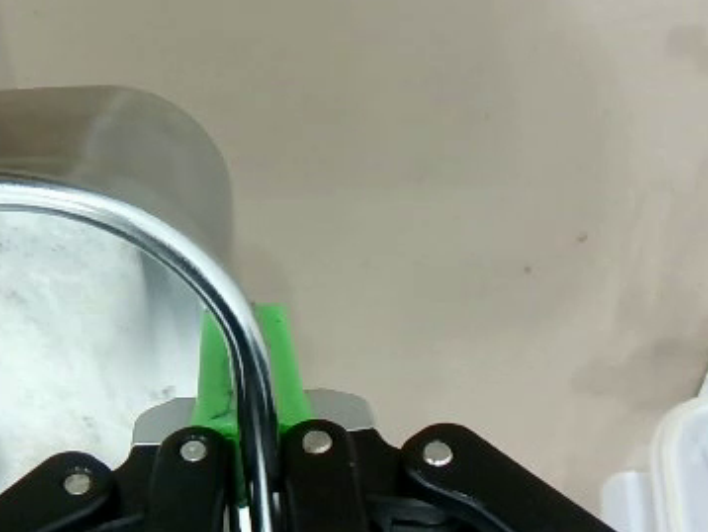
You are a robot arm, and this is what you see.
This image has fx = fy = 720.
> Compute the depth of the point at (556, 279) in camera coordinates. Answer in cm.
It's 28.3 cm away.
> Compute the norm of the vector from the point at (443, 281) to the point at (627, 171). Answer in cm.
The distance is about 8.3 cm.
> the point at (451, 341) further than 20 cm from cam
Yes or no?
yes
> Work out how far the point at (443, 281) is from the camera's viewpoint. Answer in cm.
The camera is 28.2 cm from the point at (443, 281).
> How far does the camera sit from the point at (103, 46), in cm?
About 22.8 cm.
> how far away is the point at (627, 171) from the camera in this shot
Answer in cm.
Approximately 25.9 cm.
> Could you estimate how far the point at (434, 46) is from the camera, in cm?
Somewhere near 23.2 cm.
